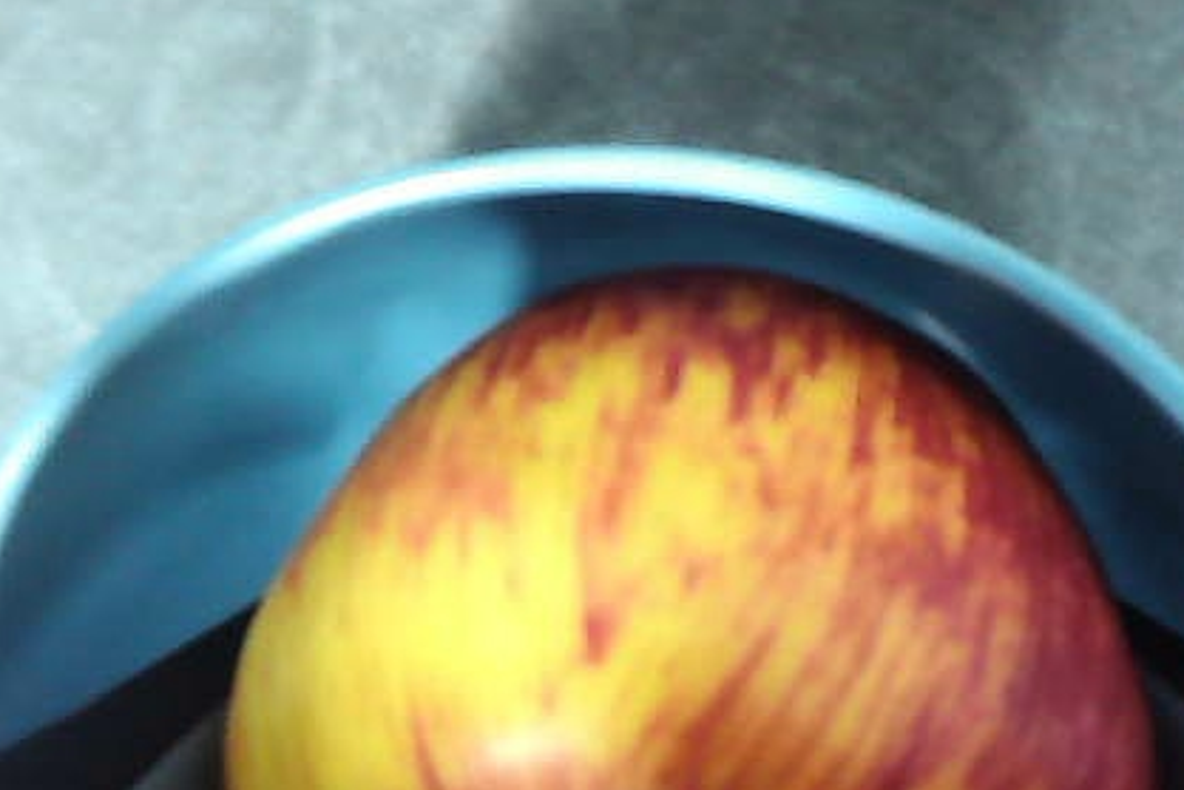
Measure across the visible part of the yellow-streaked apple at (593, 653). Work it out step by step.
Physical size: about 6.1 cm
Opposite edges: (242, 653), (1128, 653)
Apparent size = 1128 - 242 = 886 px
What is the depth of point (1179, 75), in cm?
13.9
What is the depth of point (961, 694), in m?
0.075
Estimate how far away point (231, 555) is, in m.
0.137
